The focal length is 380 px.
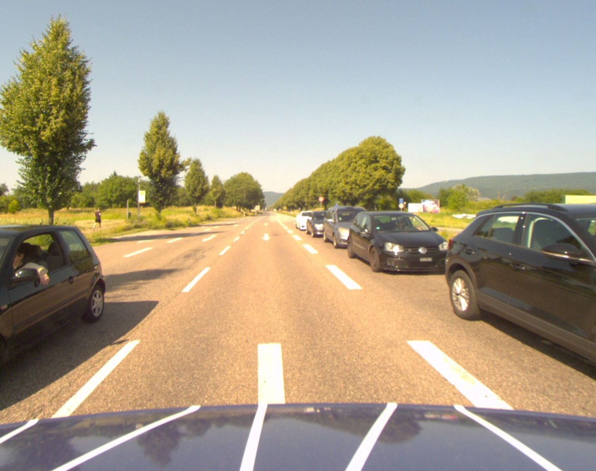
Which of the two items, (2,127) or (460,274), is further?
(2,127)

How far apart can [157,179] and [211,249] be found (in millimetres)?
23619

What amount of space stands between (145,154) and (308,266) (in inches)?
1187

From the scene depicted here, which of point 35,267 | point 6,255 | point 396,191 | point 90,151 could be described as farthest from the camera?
point 396,191

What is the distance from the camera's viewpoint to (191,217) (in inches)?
2071

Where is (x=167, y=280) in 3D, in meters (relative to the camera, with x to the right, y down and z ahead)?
(-3.23, 1.11, 9.26)

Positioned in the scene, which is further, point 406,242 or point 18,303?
point 406,242

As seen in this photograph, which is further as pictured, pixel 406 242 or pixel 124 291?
pixel 406 242

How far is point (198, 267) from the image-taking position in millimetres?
11143

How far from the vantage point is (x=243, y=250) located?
50.9 feet

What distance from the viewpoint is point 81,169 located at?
18.0m

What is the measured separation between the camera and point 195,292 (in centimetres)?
775

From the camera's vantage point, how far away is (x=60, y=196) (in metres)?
17.3

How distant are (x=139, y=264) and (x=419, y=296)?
27.7 ft

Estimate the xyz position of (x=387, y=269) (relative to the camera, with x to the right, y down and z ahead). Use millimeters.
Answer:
(1949, 734, 8775)

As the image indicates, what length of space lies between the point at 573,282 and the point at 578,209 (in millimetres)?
35590

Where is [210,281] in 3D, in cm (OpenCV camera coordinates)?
(-206, 107, 887)

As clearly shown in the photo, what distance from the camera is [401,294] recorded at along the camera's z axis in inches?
301

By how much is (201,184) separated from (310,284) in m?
51.4

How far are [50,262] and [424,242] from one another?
7.60 meters

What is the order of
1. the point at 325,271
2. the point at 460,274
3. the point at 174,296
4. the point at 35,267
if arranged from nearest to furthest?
the point at 35,267 → the point at 460,274 → the point at 174,296 → the point at 325,271

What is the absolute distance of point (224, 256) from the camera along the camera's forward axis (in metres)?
13.3

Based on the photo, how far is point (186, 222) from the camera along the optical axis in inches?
1827
